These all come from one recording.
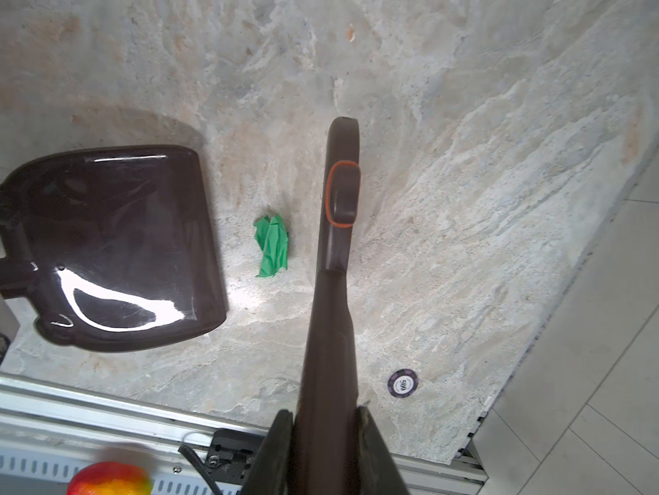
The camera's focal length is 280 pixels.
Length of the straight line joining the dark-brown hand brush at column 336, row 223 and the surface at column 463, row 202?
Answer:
about 221 mm
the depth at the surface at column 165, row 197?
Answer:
about 235 mm
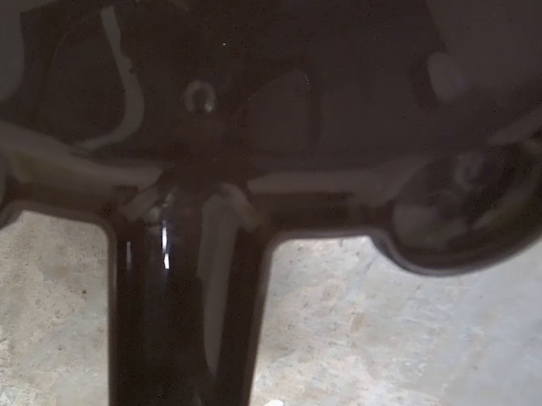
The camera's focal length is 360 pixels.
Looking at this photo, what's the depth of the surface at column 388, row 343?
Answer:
about 127 mm
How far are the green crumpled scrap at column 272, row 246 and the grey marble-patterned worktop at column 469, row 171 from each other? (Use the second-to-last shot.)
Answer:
about 214 mm
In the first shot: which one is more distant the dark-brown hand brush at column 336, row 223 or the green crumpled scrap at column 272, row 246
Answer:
the green crumpled scrap
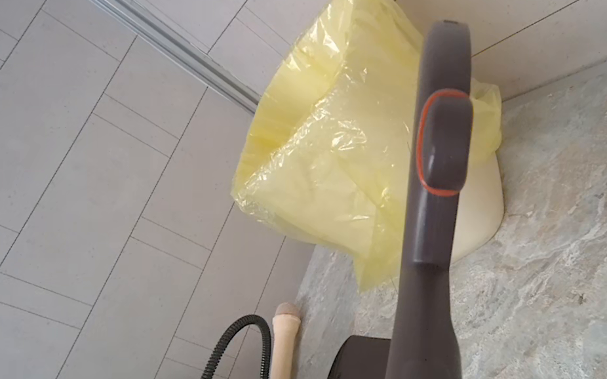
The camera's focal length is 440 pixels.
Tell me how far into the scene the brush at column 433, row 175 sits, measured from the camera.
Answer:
about 111 mm
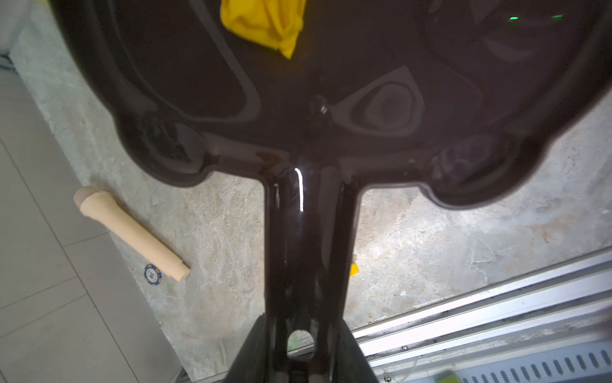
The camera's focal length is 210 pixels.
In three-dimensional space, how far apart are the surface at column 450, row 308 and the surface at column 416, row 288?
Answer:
about 48 mm
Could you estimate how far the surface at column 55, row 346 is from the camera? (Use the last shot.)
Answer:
about 353 mm
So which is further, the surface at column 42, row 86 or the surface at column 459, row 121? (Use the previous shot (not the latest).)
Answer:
the surface at column 42, row 86
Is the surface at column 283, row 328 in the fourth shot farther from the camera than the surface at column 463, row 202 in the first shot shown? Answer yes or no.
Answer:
no
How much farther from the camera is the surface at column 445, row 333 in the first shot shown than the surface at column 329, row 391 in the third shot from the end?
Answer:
215 mm
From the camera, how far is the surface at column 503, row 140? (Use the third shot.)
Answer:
about 578 mm
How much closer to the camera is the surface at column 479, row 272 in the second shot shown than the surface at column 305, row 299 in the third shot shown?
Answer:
729 mm
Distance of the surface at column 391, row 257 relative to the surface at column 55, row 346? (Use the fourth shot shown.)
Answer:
about 554 mm
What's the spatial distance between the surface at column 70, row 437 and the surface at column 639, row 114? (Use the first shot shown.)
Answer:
about 704 mm
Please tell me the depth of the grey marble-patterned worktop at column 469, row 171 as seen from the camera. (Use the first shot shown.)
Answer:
about 299 mm
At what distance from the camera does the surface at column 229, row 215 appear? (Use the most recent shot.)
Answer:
about 346 mm
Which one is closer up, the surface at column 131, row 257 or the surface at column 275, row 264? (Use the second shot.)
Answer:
the surface at column 131, row 257
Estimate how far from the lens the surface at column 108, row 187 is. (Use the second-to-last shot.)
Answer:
about 864 mm
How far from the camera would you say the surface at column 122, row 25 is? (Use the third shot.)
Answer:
about 921 mm
